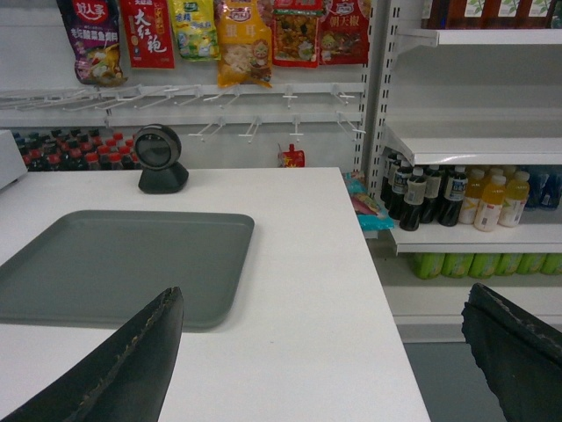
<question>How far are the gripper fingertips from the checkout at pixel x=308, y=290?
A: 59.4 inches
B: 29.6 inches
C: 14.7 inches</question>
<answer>C</answer>
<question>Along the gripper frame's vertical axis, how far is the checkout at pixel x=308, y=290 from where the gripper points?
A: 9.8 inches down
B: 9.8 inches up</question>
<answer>A</answer>
